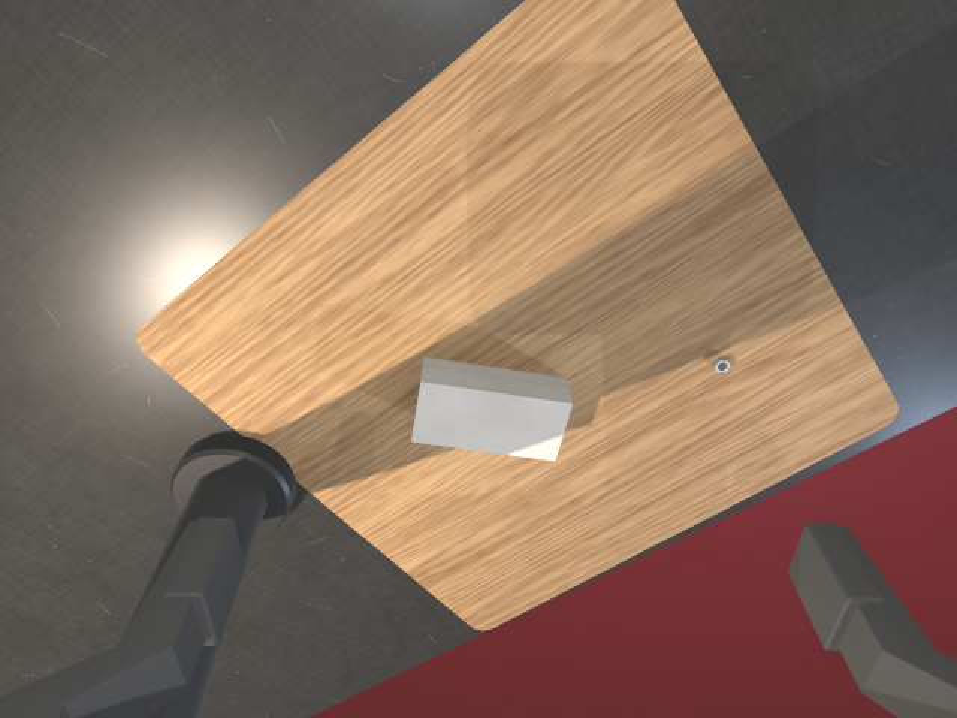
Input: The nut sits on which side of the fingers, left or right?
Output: right
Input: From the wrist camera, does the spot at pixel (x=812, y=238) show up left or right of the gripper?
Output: right
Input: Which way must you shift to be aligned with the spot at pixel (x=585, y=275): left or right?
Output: right
